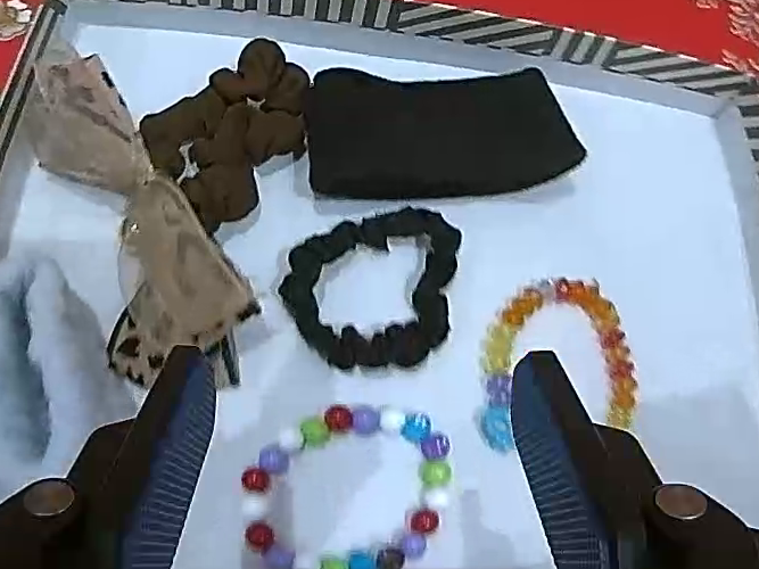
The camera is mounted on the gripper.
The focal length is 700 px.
**From the camera's view, the black headband is on which side of the brown scrunchie located at (234, 139): right or left?**
right

**If you read the image row by row starting at the top edge, which of the brown scrunchie located at (234, 139) or the black scrunchie located at (324, 334) comes up first?**
the brown scrunchie

**With only leftward moves allowed in the camera's view, which of the black headband or the brown scrunchie located at (234, 139) should be moved to close the gap between them?**
the black headband

